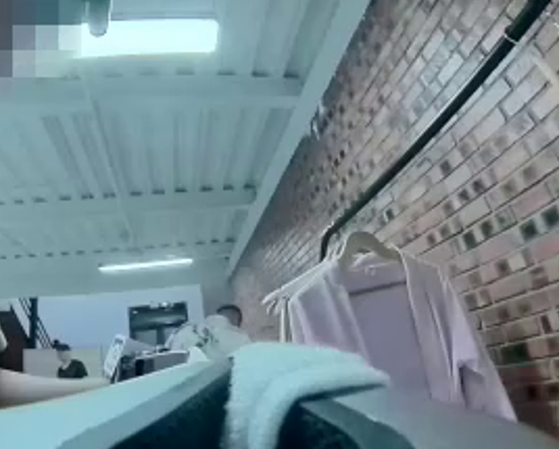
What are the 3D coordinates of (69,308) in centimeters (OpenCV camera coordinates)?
(-416.4, 175.0, 540.5)

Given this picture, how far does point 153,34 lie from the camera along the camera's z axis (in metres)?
1.142

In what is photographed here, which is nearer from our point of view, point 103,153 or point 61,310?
point 103,153

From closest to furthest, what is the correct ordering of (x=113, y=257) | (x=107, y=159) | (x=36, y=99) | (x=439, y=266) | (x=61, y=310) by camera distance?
1. (x=439, y=266)
2. (x=36, y=99)
3. (x=107, y=159)
4. (x=113, y=257)
5. (x=61, y=310)

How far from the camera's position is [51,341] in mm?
5538

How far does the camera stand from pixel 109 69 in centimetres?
164.2

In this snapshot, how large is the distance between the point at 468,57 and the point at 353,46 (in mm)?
673

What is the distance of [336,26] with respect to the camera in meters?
1.468

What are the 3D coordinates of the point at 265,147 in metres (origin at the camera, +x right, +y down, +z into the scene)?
(-0.114, -0.694, 2.771)

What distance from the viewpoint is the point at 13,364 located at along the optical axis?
16.289 ft

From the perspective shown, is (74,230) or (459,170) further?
(74,230)

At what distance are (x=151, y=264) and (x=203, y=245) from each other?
826 millimetres

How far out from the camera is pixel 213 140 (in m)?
2.524

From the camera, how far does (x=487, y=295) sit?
883 millimetres

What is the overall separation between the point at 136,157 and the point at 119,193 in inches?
23.00

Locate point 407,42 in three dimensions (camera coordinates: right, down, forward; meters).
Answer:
(0.501, -0.673, 1.059)

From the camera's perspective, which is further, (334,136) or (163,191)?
(163,191)

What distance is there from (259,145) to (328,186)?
3.848ft

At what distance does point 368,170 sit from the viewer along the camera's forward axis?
55.55 inches

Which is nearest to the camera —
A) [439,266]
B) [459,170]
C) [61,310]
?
[459,170]

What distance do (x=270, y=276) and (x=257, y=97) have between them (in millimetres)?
1622

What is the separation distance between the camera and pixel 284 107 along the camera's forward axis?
2.132m

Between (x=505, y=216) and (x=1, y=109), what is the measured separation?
2545 millimetres
